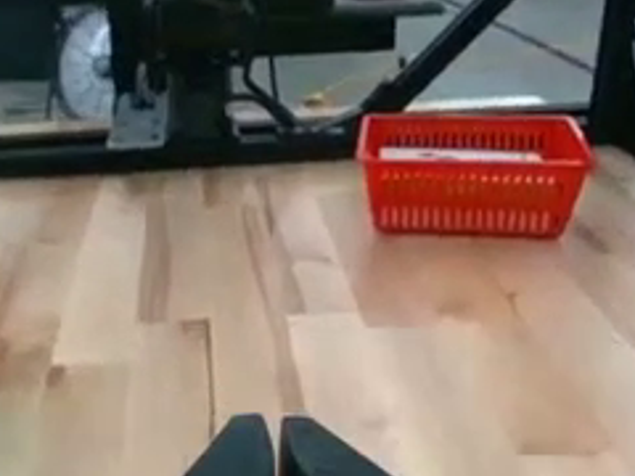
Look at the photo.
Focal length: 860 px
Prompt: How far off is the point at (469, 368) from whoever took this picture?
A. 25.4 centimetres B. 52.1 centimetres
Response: B

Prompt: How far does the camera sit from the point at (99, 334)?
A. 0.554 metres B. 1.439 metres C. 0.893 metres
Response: A

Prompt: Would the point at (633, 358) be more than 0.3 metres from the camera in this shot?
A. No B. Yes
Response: B

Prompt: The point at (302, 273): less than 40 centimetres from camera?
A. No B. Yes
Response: A

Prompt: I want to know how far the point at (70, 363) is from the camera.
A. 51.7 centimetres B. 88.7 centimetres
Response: A

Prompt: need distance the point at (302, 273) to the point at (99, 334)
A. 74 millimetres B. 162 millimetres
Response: B

